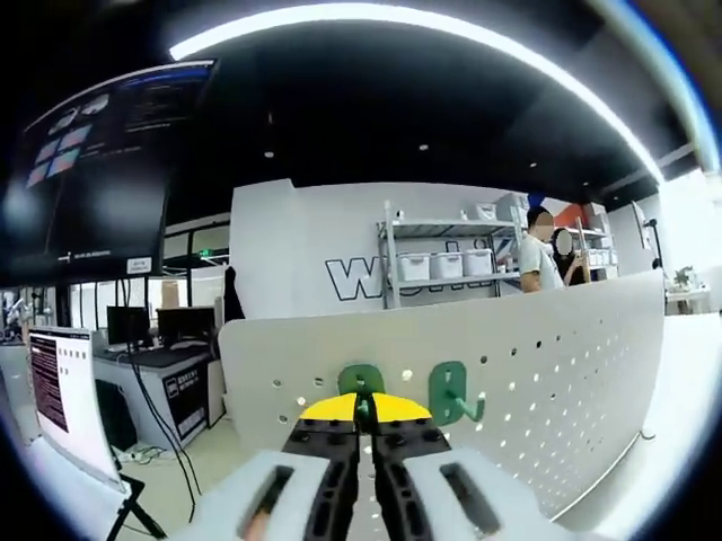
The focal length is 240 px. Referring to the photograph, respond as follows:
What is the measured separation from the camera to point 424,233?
2554 mm

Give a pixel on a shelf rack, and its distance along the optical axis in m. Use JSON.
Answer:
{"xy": [434, 264], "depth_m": 2.209}

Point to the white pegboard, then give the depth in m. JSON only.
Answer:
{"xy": [542, 372], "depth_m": 0.134}

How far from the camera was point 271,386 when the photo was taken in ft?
0.416

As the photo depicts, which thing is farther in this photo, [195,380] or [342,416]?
[195,380]

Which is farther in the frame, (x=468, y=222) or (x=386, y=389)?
(x=468, y=222)

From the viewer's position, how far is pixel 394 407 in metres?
0.086

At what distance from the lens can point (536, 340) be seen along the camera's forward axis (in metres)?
0.135

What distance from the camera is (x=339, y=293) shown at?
8.669 feet

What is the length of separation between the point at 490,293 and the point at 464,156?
1.785 m

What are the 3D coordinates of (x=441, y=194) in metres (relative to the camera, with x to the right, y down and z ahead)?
(1.050, -1.153, 2.863)

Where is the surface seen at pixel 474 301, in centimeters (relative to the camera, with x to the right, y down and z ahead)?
(7.0, 1.2, 13.6)

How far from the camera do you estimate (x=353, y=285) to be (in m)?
2.673

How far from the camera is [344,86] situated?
1449mm

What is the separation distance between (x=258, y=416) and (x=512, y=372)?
17.2 cm

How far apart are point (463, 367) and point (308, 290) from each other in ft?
8.361

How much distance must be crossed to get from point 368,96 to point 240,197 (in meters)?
1.965

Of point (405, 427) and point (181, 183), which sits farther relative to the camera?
point (181, 183)

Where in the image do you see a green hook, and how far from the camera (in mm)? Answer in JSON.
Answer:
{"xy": [361, 378], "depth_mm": 123}

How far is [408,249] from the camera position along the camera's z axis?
2747mm
